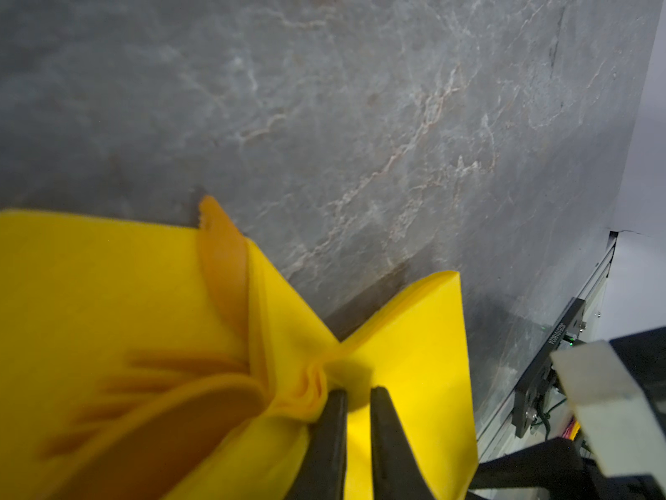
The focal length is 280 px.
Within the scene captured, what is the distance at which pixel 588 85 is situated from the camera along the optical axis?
204 millimetres

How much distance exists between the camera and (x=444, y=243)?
0.126 meters

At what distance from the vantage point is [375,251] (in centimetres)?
10.0

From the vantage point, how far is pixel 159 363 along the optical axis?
0.064m

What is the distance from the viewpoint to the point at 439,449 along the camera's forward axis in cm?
13.3

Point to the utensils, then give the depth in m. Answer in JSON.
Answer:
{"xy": [223, 259], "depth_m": 0.068}

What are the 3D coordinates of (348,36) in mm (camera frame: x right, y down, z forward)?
(5, -54, 76)

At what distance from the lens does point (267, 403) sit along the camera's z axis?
78 millimetres

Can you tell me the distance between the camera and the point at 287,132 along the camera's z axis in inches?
2.83

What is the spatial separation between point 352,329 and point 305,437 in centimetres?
3.5

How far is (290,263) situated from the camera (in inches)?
3.18

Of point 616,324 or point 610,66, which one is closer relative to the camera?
point 610,66

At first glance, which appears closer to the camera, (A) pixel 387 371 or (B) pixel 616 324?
(A) pixel 387 371

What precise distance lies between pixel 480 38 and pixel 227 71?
10.6 centimetres

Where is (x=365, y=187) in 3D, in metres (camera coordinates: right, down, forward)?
(0.011, -0.019, 0.091)

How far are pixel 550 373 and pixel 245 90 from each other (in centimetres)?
38.1

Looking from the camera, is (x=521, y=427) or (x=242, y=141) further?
(x=521, y=427)

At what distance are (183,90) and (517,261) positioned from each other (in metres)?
0.208
